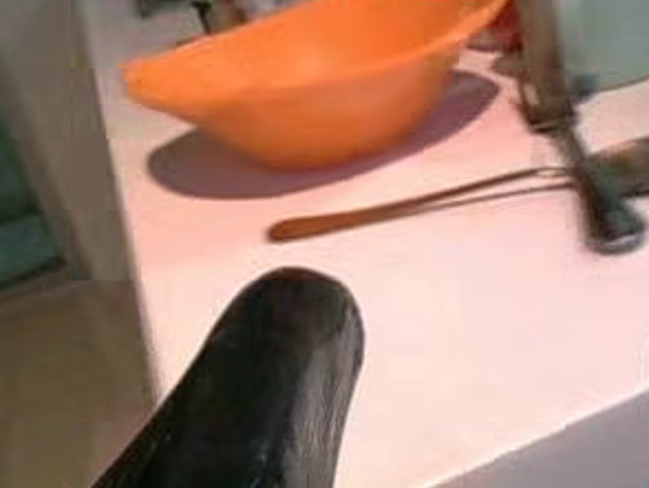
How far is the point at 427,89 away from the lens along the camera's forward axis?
0.42 meters

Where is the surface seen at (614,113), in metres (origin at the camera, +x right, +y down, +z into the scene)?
(0.140, -0.063, 0.423)

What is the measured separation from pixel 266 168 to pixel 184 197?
0.144 ft

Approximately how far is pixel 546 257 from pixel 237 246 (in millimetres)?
141

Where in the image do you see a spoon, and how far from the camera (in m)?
(645, 162), 0.350 m

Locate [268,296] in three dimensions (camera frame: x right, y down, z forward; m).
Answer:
(-0.005, 0.005, 0.092)

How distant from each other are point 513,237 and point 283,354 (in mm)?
268

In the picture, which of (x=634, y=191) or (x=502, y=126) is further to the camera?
(x=502, y=126)

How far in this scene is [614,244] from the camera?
308 mm

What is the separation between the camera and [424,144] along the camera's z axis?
45.0 cm

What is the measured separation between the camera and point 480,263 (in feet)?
1.07

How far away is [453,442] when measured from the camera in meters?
0.25

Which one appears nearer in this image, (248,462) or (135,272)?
(248,462)

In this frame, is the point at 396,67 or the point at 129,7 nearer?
the point at 396,67

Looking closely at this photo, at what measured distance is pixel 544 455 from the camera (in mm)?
237

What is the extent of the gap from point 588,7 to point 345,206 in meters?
0.16

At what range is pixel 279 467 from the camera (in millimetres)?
69

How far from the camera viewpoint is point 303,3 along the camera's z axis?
0.56 meters
